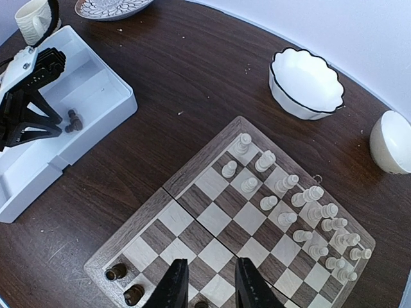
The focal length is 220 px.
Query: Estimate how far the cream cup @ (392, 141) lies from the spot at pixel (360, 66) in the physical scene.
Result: I'd say 18.4 cm.
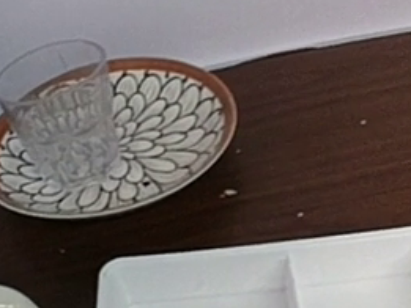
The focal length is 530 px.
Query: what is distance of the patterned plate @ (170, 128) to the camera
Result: I'd estimate 43.9 cm.
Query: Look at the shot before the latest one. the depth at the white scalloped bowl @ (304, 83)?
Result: I'd estimate 35.7 cm.
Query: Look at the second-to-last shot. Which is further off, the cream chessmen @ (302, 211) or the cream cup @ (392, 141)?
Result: The cream cup, by depth.
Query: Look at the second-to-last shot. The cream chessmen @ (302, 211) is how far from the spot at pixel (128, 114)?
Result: About 27.3 cm apart.
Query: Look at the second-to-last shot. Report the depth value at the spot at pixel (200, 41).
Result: 38.2 cm from the camera.
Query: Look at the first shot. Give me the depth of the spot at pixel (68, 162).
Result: Depth: 25.9 cm.
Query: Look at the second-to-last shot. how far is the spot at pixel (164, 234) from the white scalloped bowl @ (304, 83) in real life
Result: They're about 33.6 cm apart.
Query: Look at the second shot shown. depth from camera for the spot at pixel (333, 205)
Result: Its depth is about 36.6 cm.
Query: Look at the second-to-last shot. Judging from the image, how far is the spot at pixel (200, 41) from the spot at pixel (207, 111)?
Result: approx 16.4 cm
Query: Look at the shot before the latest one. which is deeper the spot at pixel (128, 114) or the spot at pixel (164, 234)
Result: My answer is the spot at pixel (128, 114).
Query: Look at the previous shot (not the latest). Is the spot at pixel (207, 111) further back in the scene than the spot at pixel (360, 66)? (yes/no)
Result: no
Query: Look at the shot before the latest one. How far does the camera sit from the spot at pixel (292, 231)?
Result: The camera is 24.1 cm from the spot at pixel (292, 231).
